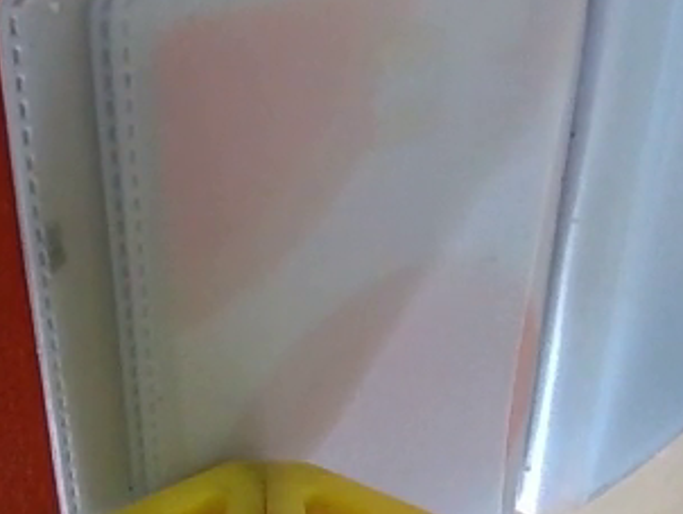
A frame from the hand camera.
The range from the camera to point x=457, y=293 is 10 centimeters.
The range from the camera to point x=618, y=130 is 11 centimeters.
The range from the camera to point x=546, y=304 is 12 centimeters.
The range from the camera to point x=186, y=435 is 8 centimeters.
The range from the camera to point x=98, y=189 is 7 centimeters.
